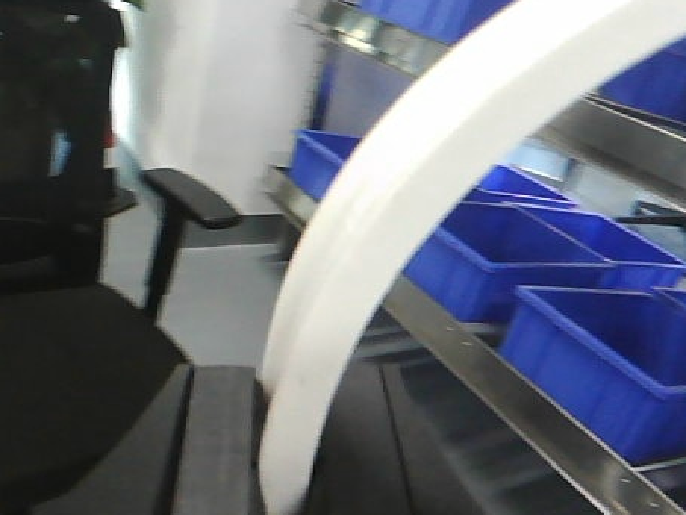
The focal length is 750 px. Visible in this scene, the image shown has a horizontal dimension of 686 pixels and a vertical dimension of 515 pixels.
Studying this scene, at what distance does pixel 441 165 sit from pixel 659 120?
5.187ft

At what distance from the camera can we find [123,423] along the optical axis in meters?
1.055

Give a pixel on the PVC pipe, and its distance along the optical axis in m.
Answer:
(441, 127), 0.081 m

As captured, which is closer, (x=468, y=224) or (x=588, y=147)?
(x=588, y=147)

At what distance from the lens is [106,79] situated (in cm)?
128.5

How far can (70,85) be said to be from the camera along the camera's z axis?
1.256 meters

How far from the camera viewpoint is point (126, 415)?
1070mm

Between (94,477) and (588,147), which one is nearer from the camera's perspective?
(94,477)

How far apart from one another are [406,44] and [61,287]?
92.0 centimetres

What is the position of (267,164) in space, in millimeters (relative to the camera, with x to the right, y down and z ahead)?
(-233, -290, 2304)

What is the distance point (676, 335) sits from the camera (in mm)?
1719

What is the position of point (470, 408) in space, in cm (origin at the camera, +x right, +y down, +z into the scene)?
(31.6, 37.5, 196.4)

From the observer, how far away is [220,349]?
192.6cm

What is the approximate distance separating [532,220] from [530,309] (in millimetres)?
516

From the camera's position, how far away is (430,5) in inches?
63.64

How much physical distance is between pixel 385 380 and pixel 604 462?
1.397 metres

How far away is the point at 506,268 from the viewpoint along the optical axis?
1.604 metres

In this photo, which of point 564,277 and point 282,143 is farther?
point 282,143
